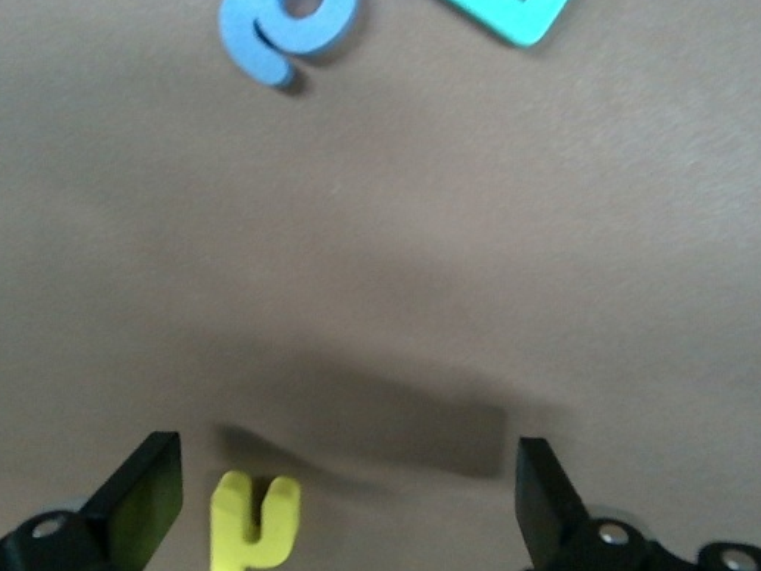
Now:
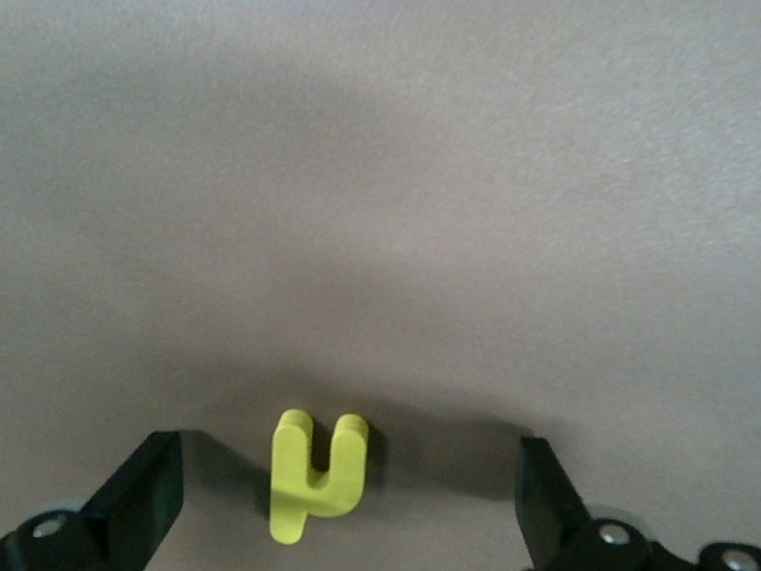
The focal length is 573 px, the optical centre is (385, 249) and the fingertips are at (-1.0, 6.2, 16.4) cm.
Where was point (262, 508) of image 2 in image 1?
[208, 556]
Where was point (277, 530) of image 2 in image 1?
out of view
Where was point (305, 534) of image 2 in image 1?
out of view
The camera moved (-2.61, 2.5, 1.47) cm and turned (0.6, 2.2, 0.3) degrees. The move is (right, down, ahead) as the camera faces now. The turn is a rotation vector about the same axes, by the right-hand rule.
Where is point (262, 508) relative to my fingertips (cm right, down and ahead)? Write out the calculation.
Same point in image 1: (208, 556)
Lens distortion: small
With the camera's turn undone = (208, 556) rotated by (-0.6, -2.2, -0.3) degrees = (184, 569)
Shift in x = 184 − 262 = -78 px
Pixels from centre = 184 − 385 = -201 px
Depth = (focal length × move right − pixels from centre × move ahead) ÷ shift = (573 × (-2.61) − (-201) × 1.47) ÷ (-78) = (-1495.53 − (-295.47)) ÷ (-78) = -1200.06 ÷ (-78) = 15.4 cm
Right of the camera = (x − centre x) × depth ÷ focal length = (262 − 385) × 15.4 ÷ 573 = -3.3 cm
Down from the camera = (y − centre y) × depth ÷ focal length = (508 − 249) × 15.4 ÷ 573 = 7.0 cm
Offset = (right, down, depth) − fingertips = (-3.3, 7.0, 15.4) − (-1.0, 6.2, 16.4) = (-2.3, 0.8, -1.0) cm
If I closed now, would that point be between the fingertips? maybe
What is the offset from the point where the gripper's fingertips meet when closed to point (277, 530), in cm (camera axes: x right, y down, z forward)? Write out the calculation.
Same point in image 1: out of view, so can't triangulate
Estimated depth ≈ 14.5 cm
Right of the camera = (x − centre x) × depth ÷ focal length = (277 − 385) × 14.5 ÷ 573 = -2.7 cm
Down from the camera = (y − centre y) × depth ÷ focal length = (530 − 249) × 14.5 ÷ 573 = 7.1 cm
Offset = (right, down, depth) − fingertips = (-2.7, 7.1, 14.5) − (-1.0, 6.2, 16.4) = (-1.7, 0.9, -1.9) cm
If I closed now, would that point be between the fingertips? yes
